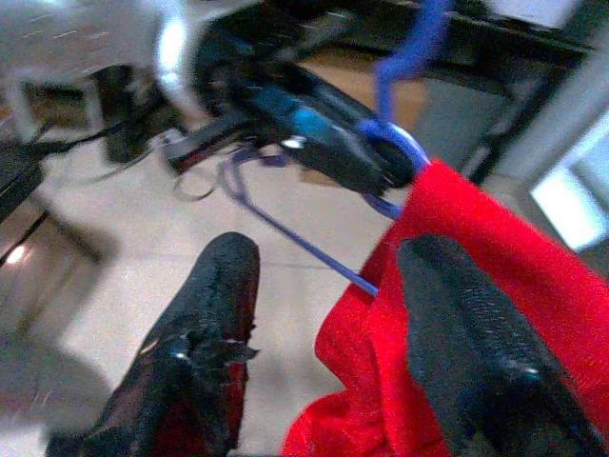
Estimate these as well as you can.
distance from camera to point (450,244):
9.2 centimetres
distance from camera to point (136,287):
95.0 centimetres
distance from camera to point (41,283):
92.2 centimetres
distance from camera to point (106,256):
97.3 centimetres
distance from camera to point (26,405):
38.0 centimetres
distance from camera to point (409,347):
9.0 centimetres
